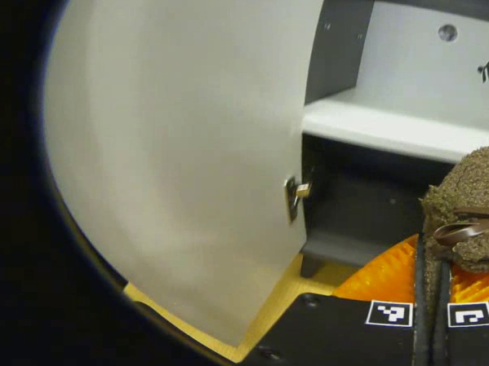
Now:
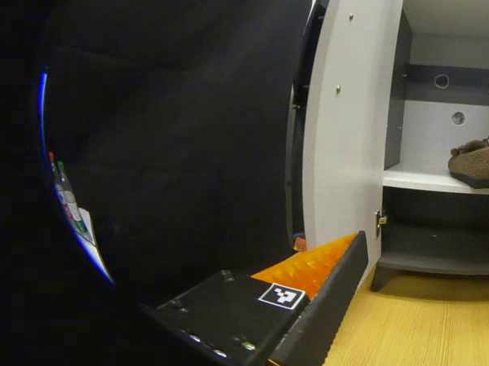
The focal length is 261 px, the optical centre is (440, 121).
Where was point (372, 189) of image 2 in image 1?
[277, 137]
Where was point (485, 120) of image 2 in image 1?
[485, 41]
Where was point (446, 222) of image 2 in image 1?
[412, 176]
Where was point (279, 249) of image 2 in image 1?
hidden
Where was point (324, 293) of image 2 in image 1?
on the gripper
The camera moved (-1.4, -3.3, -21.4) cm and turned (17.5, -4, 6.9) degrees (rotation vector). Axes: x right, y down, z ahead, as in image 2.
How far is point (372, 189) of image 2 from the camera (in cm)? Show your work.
In image 1: (277, 137)
Lens distortion: too large to triangulate
Estimated depth ≈ 41.2 cm
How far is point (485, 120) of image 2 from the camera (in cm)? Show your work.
In image 1: (485, 41)
Lens distortion: too large to triangulate
Estimated depth ≈ 77.5 cm
